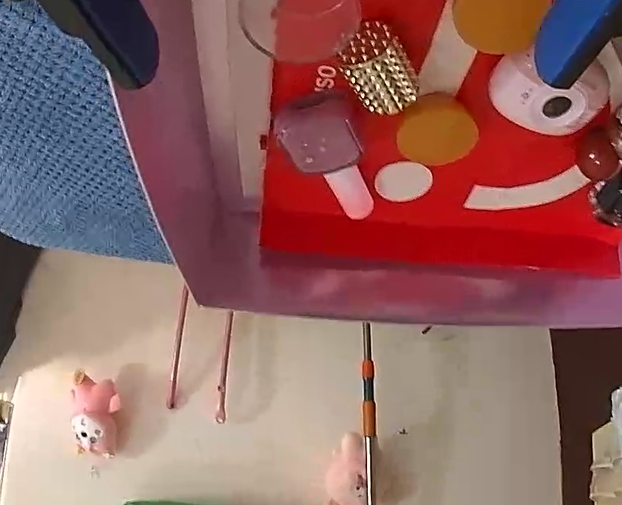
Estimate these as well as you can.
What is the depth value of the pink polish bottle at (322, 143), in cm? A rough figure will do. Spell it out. Twenty centimetres
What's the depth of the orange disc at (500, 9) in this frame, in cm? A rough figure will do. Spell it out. Thirteen centimetres
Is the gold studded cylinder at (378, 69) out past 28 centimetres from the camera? No
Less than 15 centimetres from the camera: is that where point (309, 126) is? No
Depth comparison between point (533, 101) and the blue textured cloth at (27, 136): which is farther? The blue textured cloth at (27, 136)
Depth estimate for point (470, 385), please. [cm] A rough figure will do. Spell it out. One hundred thirty-four centimetres
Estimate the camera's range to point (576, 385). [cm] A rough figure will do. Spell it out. One hundred twenty-two centimetres
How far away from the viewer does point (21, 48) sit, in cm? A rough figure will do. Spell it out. Eighteen centimetres
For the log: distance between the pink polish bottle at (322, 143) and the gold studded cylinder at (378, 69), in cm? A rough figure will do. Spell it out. Five centimetres
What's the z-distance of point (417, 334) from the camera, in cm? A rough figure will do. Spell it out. One hundred forty-one centimetres
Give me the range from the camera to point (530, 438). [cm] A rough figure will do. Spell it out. One hundred twenty-six centimetres
